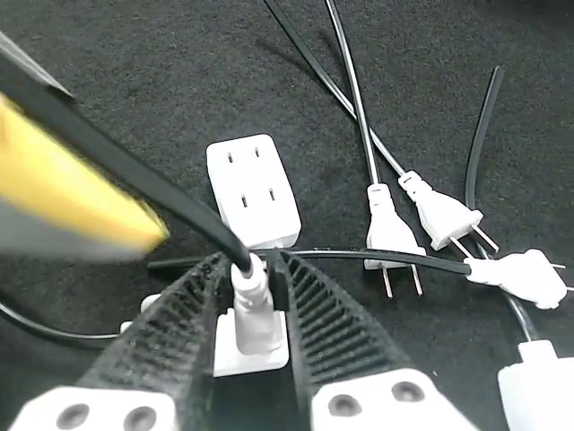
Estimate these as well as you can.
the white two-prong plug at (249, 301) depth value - 0.119 metres
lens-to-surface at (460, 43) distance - 0.253 metres
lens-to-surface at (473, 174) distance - 0.192 metres
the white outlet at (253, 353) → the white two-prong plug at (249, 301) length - 0.025 metres
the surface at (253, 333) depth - 0.129 metres
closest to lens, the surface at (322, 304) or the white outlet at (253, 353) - the surface at (322, 304)
